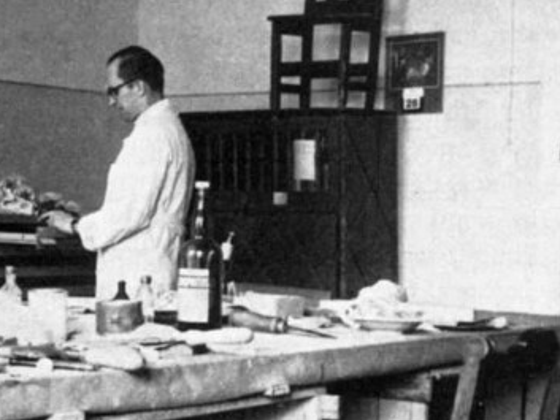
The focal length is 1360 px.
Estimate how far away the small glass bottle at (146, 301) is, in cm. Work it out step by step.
Edge pixels: (143, 275), (150, 322)
True size ~ 12.2 cm
Size in the image = sqrt((150 - 143)**2 + (322 - 275)**2) = 48 px
Distance from the camera = focal length * true size / size in the image = 1360 * 12.2 / 48 = 345.7 cm
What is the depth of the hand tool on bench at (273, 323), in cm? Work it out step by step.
Edge pixels: (228, 313), (332, 338)
True size ~ 26.3 cm
Size in the image = sqrt((332 - 228)**2 + (338 - 313)**2) = 107 px
Distance from the camera = focal length * true size / size in the image = 1360 * 26.3 / 107 = 334.3 cm
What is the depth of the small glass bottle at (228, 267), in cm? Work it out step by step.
Edge pixels: (228, 232), (229, 301)
True size ~ 19.8 cm
Size in the image = sqrt((229 - 228)**2 + (301 - 232)**2) = 69 px
Distance from the camera = focal length * true size / size in the image = 1360 * 19.8 / 69 = 390.3 cm
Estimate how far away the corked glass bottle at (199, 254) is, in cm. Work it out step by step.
Edge pixels: (200, 181), (199, 328)
True size ~ 34.9 cm
Size in the image = sqrt((200 - 199)**2 + (328 - 181)**2) = 147 px
Distance from the camera = focal length * true size / size in the image = 1360 * 34.9 / 147 = 322.9 cm
